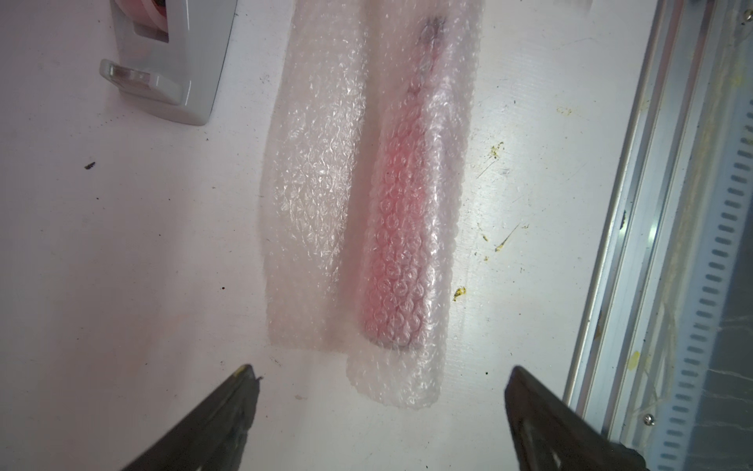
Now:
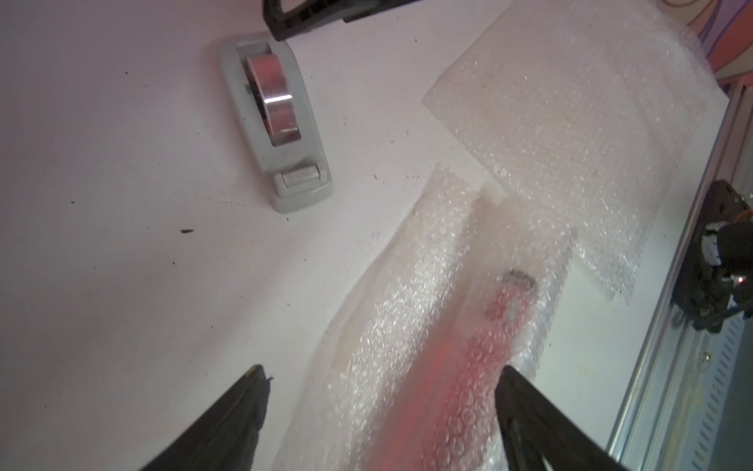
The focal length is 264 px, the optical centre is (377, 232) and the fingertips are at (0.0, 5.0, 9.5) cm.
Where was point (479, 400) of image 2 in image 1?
[408, 187]
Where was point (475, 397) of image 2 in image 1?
[405, 185]
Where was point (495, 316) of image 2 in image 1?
[407, 90]
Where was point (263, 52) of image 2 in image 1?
out of view
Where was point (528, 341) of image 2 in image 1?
[446, 102]
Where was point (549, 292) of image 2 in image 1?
[458, 32]
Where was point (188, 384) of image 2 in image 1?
[166, 285]
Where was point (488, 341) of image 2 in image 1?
[410, 122]
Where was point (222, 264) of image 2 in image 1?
[136, 179]
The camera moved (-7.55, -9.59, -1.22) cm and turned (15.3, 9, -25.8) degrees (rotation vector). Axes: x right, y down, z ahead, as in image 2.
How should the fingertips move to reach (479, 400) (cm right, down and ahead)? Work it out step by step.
In image 1: (408, 187)
Lens distortion: small, but non-square pixels can throw off triangulation
Estimated depth ≈ 18.8 cm
Right of the camera ≈ 7.3 cm
Down from the camera ≈ 11.3 cm
Offset = (right, down, depth) - fingertips = (7.3, 11.3, 18.8) - (0.0, 5.0, 9.5) = (7.3, 6.3, 9.3) cm
Between the fingers? no
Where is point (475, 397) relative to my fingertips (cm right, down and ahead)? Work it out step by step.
In image 1: (405, 185)
Lens distortion: small, but non-square pixels can throw off triangulation
Estimated depth ≈ 18.9 cm
Right of the camera ≈ 7.1 cm
Down from the camera ≈ 11.1 cm
Offset = (right, down, depth) - fingertips = (7.1, 11.1, 18.9) - (0.0, 5.0, 9.5) = (7.1, 6.1, 9.4) cm
Between the fingers? no
